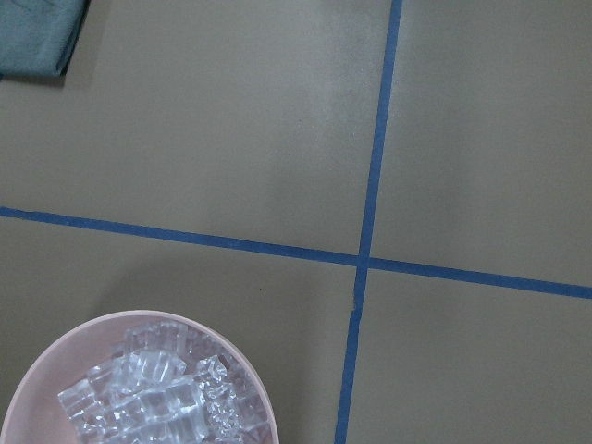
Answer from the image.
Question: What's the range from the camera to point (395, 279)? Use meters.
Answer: 0.387 meters from the camera.

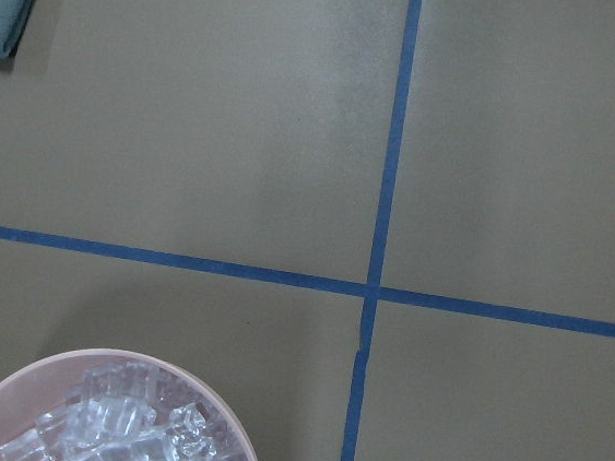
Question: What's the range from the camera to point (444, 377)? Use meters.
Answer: 0.373 meters from the camera.

